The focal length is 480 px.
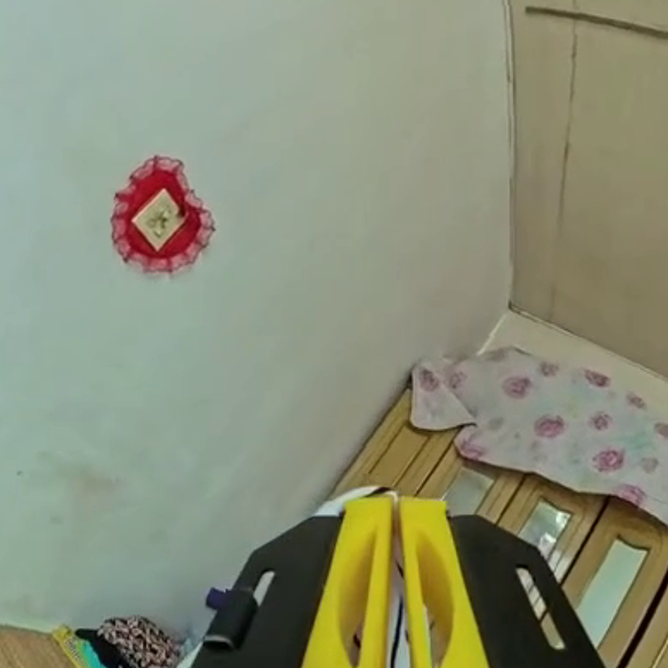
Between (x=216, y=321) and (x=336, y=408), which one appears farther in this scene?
(x=336, y=408)

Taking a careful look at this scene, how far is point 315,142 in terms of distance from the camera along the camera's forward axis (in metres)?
1.419

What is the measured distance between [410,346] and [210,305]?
3.770 ft

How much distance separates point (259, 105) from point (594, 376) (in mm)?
1749

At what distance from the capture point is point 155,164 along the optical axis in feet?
3.546

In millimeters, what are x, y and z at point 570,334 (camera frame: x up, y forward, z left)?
(67, 2803, -1423)

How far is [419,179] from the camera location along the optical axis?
1850 mm

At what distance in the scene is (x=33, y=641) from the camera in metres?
0.972

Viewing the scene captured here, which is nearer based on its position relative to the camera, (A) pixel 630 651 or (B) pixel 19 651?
(B) pixel 19 651

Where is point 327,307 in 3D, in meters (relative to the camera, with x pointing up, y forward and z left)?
(0.093, 1.709, 0.021)

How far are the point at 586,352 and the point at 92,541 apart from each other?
2703mm

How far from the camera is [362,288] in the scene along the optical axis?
71.59 inches

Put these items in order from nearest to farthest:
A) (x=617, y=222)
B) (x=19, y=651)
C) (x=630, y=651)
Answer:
(x=19, y=651), (x=630, y=651), (x=617, y=222)

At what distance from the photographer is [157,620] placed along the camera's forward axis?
1431 millimetres

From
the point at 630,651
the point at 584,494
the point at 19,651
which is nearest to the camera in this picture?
the point at 19,651

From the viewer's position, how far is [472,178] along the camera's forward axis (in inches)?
83.83

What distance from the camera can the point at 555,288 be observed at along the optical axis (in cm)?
265.9

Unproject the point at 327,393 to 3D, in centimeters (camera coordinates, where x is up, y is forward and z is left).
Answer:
(-22.3, 187.2, 2.4)

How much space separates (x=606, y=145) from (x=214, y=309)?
66.76 inches

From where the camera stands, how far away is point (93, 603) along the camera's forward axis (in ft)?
3.936

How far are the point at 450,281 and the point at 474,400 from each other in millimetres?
589

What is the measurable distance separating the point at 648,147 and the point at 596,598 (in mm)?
1816

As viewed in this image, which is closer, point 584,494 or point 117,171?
point 117,171
